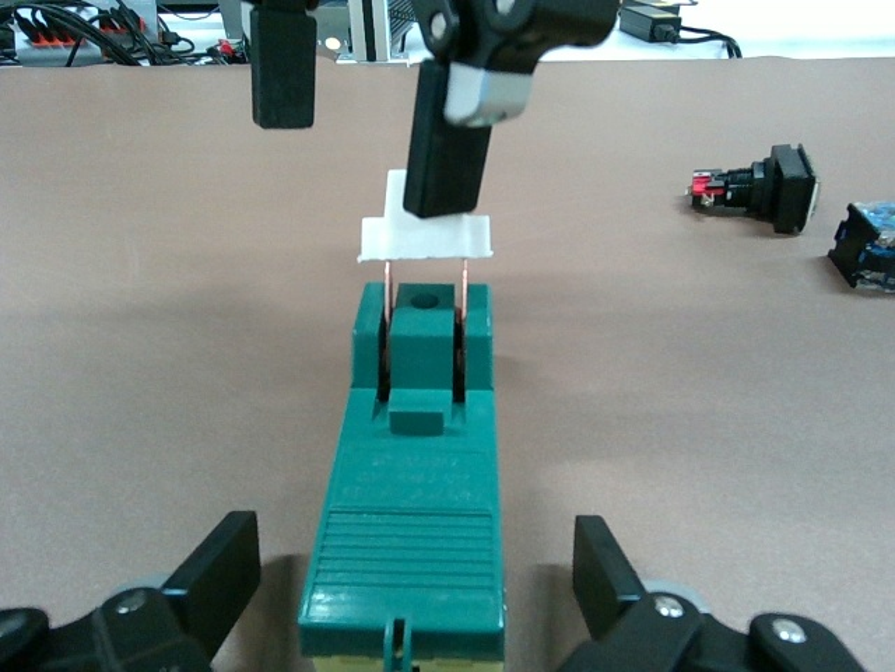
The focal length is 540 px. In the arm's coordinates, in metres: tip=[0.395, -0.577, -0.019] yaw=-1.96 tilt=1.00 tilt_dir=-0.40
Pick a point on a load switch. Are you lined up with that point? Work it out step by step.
Load switch: pixel (404, 520)
Spot straight below the gripper: (417, 547)
Gap right in the picture ≈ -0.001 m
Gap up in the picture ≈ -0.017 m, ignoring height (the point only appears above the landing spot because of the viewpoint)
Picture right, in the arm's axes = (cos(yaw), sin(yaw)) = (cos(-1.96), sin(-1.96)) = (-0.379, -0.925)
Picture up, in the arm's axes = (-sin(yaw), cos(yaw)) = (0.925, -0.379)
Move = gap right × picture right + gap up × picture up = -0.001 × (-0.379, -0.925) + (-0.017) × (0.925, -0.379) = (-0.015, 0.007) m
Goal = tip + move = (0.395, -0.577) + (-0.015, 0.007) = (0.380, -0.570) m
Length of the move = √((-0.015)² + 0.007²) = 0.017 m
Lined up (within 0.02 m)? 0.017 < 0.02, so yes
